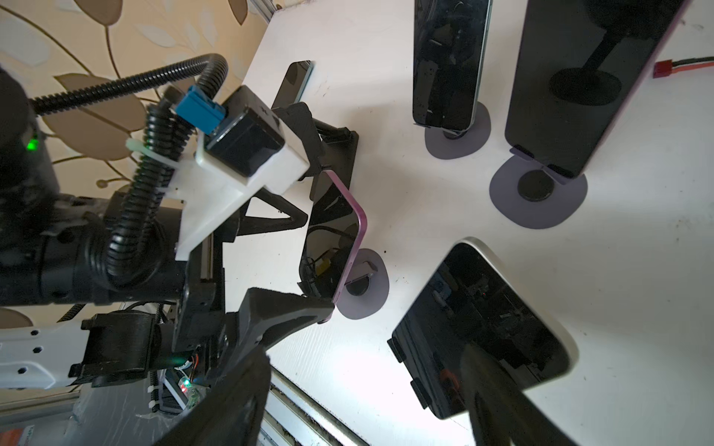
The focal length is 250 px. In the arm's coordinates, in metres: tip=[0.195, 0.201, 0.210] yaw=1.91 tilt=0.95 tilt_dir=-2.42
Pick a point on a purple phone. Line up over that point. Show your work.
Purple phone: at (338, 219)
Spot straight below the gripper: (429, 346)
Error right in the image ≈ -0.062 m
Error up in the image ≈ 0.091 m
Image right, in the arm's axes = (cos(yaw), sin(yaw)) = (cos(1.91), sin(1.91)) = (-0.333, 0.943)
Image up, in the arm's axes = (-sin(yaw), cos(yaw)) = (-0.943, -0.333)
Move = error right · image right + error up · image up = -0.062 · (-0.333, 0.943) + 0.091 · (-0.943, -0.333) = (-0.065, -0.089) m
Target = tip + move = (0.195, 0.201) + (-0.065, -0.089) = (0.130, 0.112) m
Length of the move = √((-0.065)² + (-0.089)²) = 0.110 m
Lined up already (within 0.02 m)? 0.110 ≥ 0.02, so no
